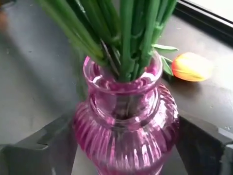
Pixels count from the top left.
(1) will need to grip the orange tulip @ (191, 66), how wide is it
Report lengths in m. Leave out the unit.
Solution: 0.048
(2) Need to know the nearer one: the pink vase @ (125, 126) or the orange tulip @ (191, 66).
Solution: pink vase
